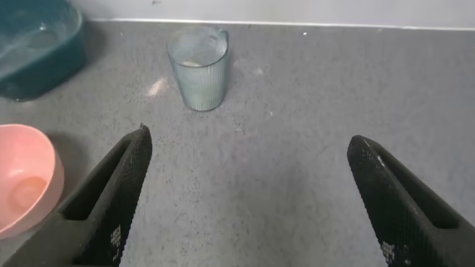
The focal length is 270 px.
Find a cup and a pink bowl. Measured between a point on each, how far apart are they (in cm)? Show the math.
Cup: at (198, 44), depth ~ 39.1 cm
Pink bowl: at (13, 170), depth ~ 37.5 cm
Difference across the image ~ 31.6 cm
Depth difference = 39.1 - 37.5 = 1.6 cm
Straight-line distance = sqrt(difference across the image**2 + depth difference**2) = sqrt(31.6**2 + 1.6**2) = 31.6 cm
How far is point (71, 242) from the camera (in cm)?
6.8
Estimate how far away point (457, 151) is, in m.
0.410
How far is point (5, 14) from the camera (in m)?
0.468
